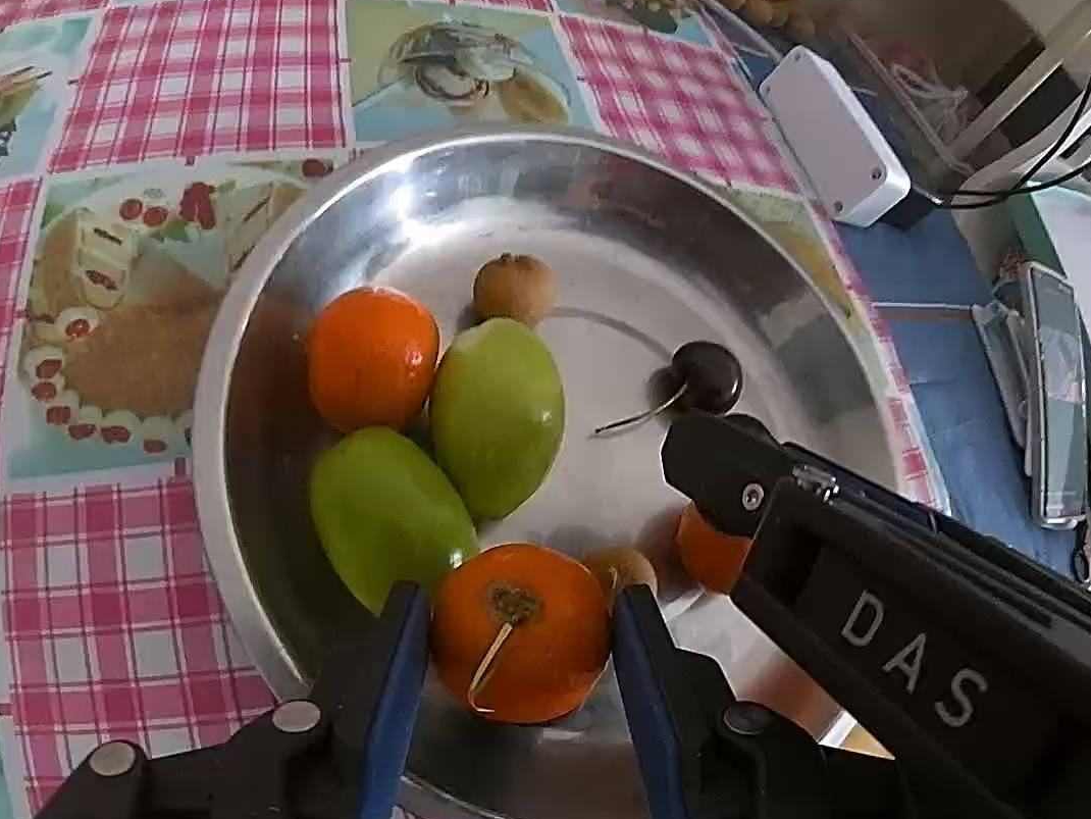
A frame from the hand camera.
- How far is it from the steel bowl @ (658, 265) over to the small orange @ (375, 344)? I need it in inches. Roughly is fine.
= 5
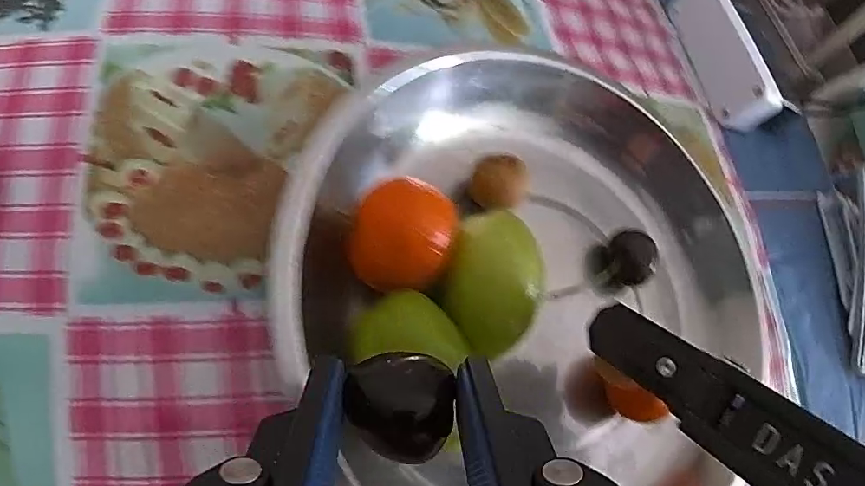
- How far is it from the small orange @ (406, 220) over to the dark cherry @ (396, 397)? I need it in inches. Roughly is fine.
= 3
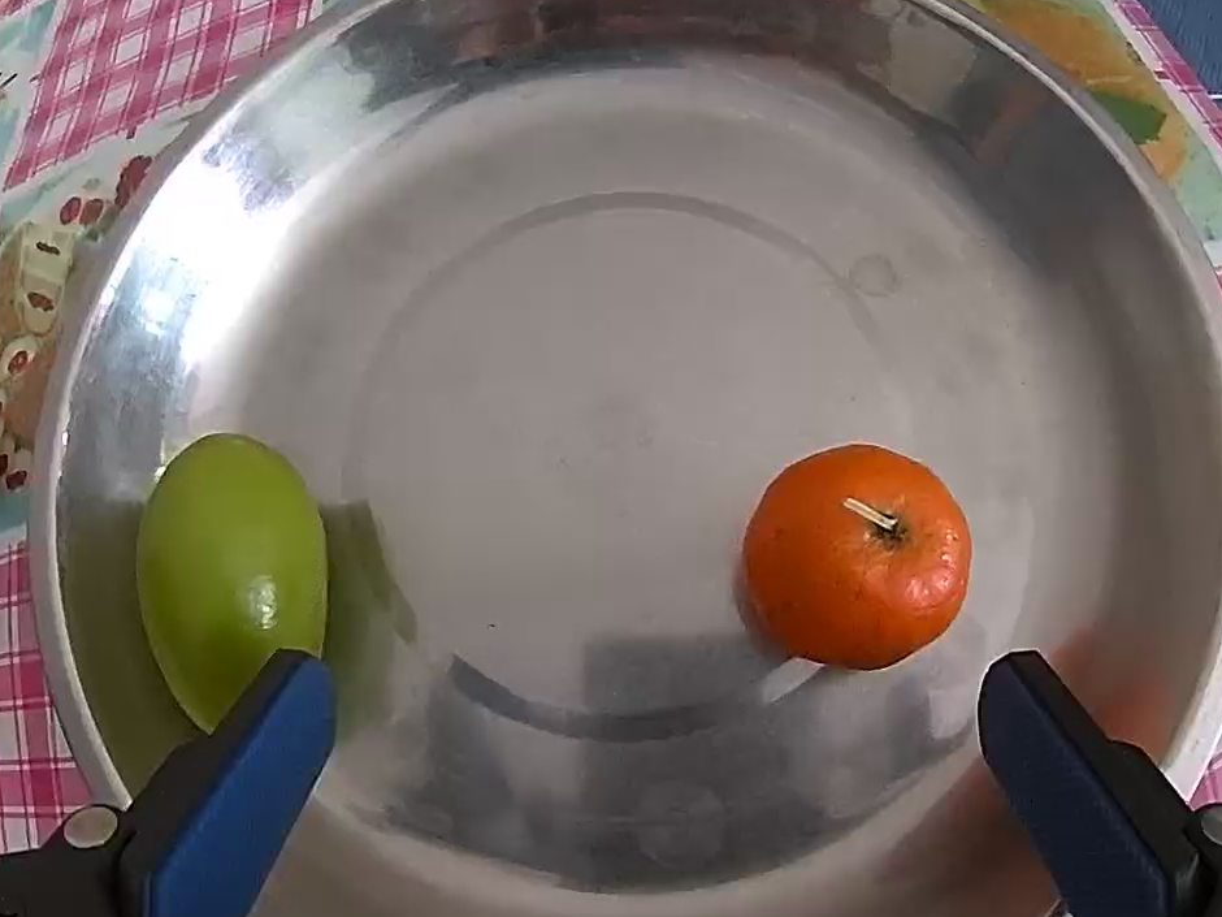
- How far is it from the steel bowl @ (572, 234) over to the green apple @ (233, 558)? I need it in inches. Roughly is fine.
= 4
